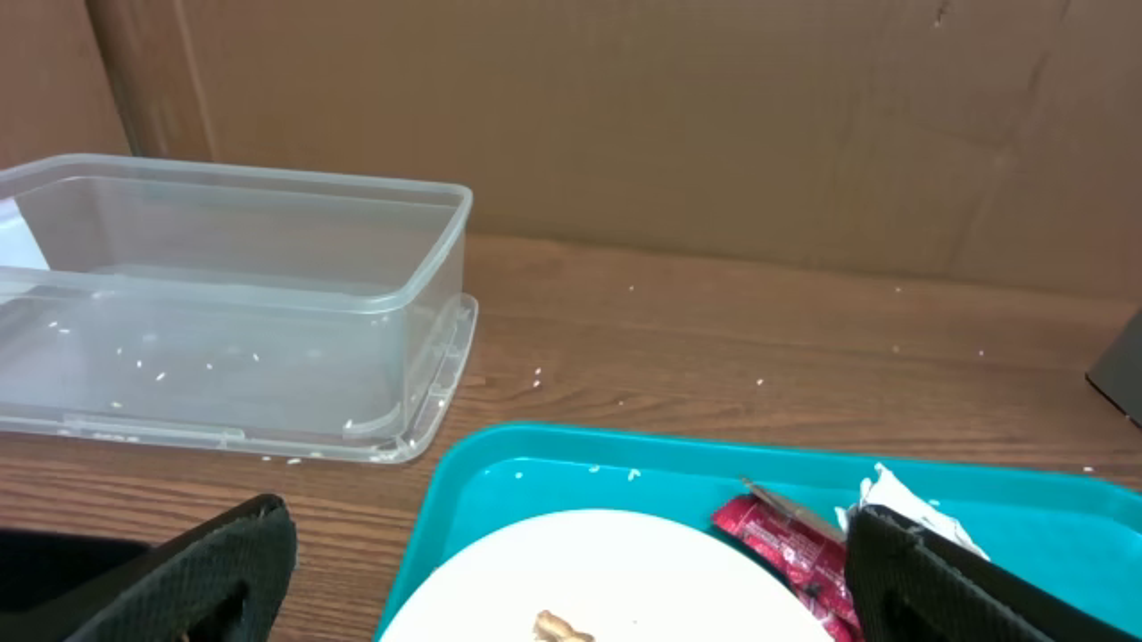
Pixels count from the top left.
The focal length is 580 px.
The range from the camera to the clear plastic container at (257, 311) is 11 in.
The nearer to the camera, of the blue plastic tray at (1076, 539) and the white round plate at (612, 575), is the white round plate.
